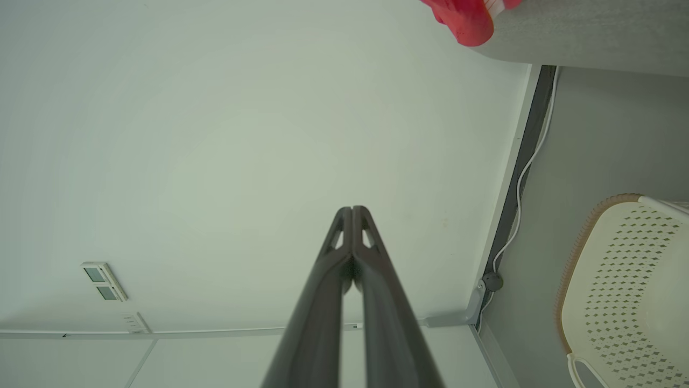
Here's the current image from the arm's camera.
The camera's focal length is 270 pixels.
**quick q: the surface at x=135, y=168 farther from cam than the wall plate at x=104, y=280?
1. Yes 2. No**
2.

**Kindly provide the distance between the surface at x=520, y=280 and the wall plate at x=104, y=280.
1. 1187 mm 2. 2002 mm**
1.

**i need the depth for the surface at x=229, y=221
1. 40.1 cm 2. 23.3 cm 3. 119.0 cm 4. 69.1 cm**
4.

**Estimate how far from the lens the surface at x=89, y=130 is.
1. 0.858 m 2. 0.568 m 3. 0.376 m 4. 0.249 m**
2.

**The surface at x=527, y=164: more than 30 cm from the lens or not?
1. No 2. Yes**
2.

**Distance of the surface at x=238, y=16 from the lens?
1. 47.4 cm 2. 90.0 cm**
1.

